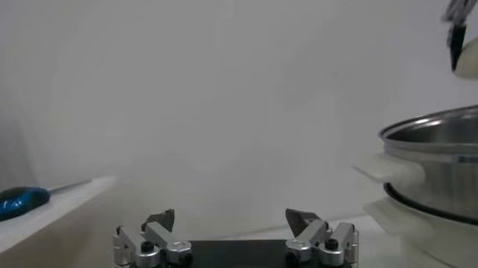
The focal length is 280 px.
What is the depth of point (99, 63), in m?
0.632
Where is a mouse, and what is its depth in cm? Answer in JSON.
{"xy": [19, 200], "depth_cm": 39.5}
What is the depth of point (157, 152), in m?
0.647
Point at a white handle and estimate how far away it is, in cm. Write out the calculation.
Location: (385, 168)
Edges: (360, 162), (424, 180)
Span in the image = sqrt((424 - 360)^2 + (180 - 162)^2) = 66 px
Actual span: about 7.1 cm
Distance = focal length * actual span / span in the image = 280 * 7.1 / 66 = 30.1 cm
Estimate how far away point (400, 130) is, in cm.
39.6
